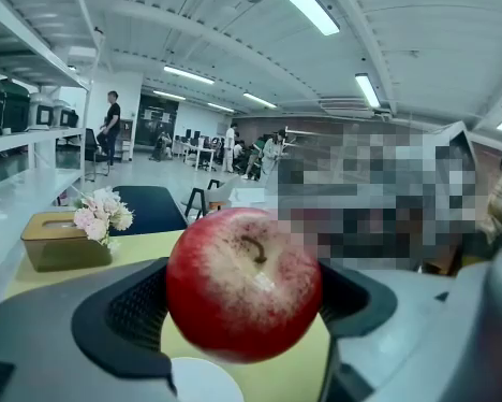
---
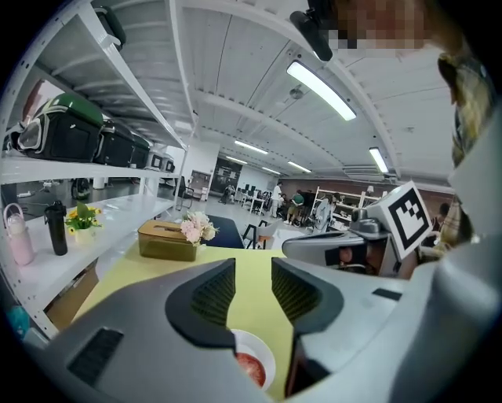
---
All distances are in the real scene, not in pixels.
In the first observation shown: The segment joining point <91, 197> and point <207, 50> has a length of 3.74 metres.
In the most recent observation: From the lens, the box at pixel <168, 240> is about 0.34 metres away.
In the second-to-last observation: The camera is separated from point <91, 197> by 0.25 metres.
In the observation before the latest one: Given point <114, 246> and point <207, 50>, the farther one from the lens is point <207, 50>.
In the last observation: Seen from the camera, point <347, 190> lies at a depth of 3.81 metres.
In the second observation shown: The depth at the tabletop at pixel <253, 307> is 0.27 metres.
